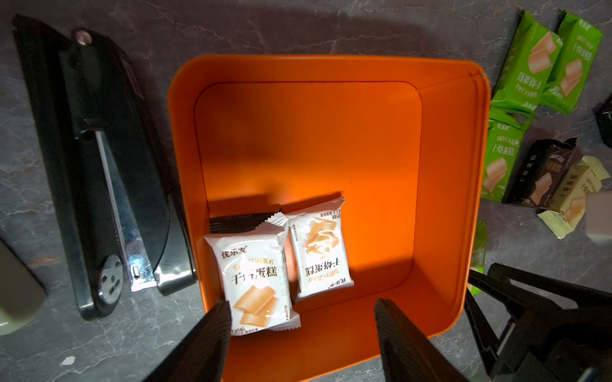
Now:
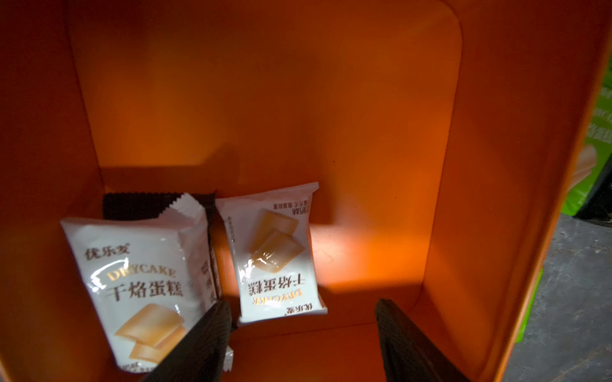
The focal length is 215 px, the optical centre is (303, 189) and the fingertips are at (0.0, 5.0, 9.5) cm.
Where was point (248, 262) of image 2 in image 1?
[305, 253]
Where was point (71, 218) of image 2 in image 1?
[208, 234]
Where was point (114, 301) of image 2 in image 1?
[234, 284]
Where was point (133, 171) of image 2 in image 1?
[228, 201]
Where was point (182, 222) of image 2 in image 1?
[276, 229]
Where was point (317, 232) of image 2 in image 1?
[345, 229]
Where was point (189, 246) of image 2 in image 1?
[282, 243]
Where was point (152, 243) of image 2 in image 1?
[260, 244]
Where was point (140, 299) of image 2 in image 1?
[249, 281]
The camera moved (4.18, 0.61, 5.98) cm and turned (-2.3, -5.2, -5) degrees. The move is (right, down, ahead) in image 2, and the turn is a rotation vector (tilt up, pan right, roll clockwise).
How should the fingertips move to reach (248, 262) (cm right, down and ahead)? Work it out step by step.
Match in image 1: (305, 253)
Lens distortion: small
Corrected for the turn = (305, 253) rotated by (2.3, 5.2, 5) degrees = (319, 245)
Disparity in x = 319 - 248 = 71 px
Pixels from centre = 319 - 303 = 16 px
Depth = (focal length * move right - pixels from centre * move ahead) / disparity = (215 * 4.18 - 16 * 5.98) / 71 = (898.7 - 95.68) / 71 = 803.02 / 71 = 11.3 cm
Right of the camera ~ -2.9 cm
Down from the camera ~ 3.6 cm
Offset = (right, down, depth) - fingertips = (-2.9, 3.6, 11.3) - (0.0, 5.0, 9.5) = (-2.9, -1.4, 1.8) cm
Is that point where the fingertips would close? no
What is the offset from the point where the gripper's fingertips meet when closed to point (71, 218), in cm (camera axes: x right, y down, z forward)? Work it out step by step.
Match in image 1: (208, 234)
Lens distortion: small
Corrected for the turn = (208, 234) rotated by (2.3, 5.2, 5) degrees = (228, 216)
Disparity in x = 228 - 71 = 157 px
Pixels from centre = 228 - 303 = -75 px
Depth = (focal length * move right - pixels from centre * move ahead) / disparity = (215 * 4.18 - (-75) * 5.98) / 157 = (898.7 - (-448.5)) / 157 = 1347.2 / 157 = 8.6 cm
Right of the camera = (x - centre x) * depth / focal length = (71 - 303) * 8.6 / 215 = -9.3 cm
Down from the camera = (y - centre y) * depth / focal length = (218 - 189) * 8.6 / 215 = 1.2 cm
Offset = (right, down, depth) - fingertips = (-9.3, 1.2, 8.6) - (0.0, 5.0, 9.5) = (-9.3, -3.8, -0.9) cm
Is that point where the fingertips would close? no
